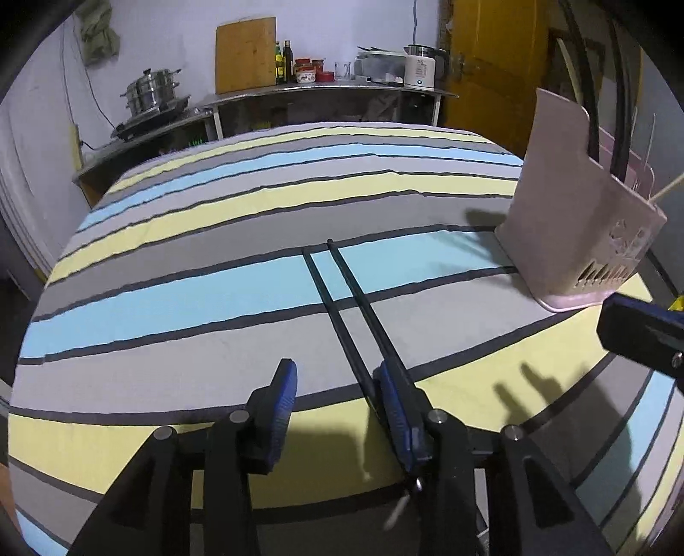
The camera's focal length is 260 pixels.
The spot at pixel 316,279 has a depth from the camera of 16.8 centimeters.
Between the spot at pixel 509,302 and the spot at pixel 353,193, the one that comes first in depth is the spot at pixel 509,302.
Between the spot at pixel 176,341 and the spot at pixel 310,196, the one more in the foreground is the spot at pixel 176,341.
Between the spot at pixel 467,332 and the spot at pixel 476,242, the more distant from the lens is the spot at pixel 476,242.
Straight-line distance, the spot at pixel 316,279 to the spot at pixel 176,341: 9.8 centimeters.
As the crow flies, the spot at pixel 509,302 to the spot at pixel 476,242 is 6.4 centimeters.
